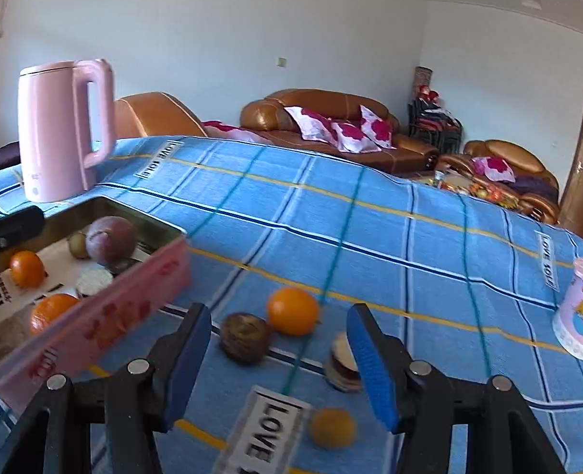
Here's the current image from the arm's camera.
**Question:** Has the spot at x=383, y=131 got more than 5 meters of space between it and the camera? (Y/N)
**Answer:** N

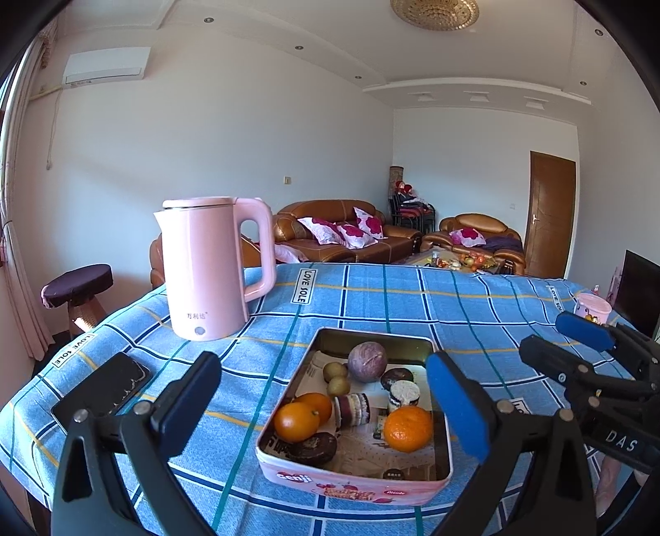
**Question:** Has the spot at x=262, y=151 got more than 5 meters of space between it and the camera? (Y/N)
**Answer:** N

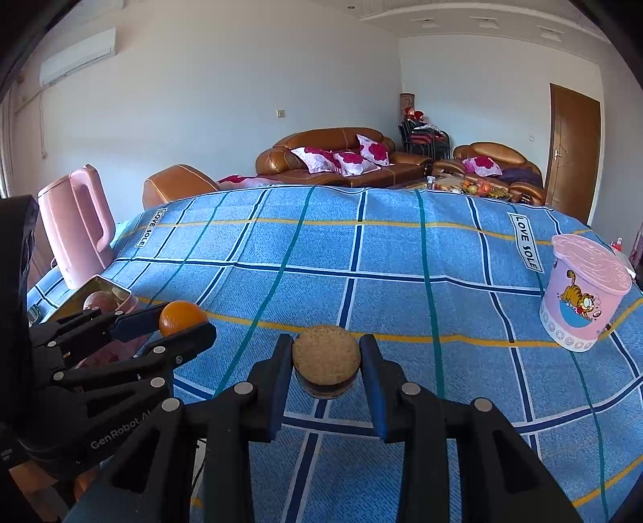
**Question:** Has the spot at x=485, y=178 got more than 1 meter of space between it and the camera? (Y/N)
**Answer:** Y

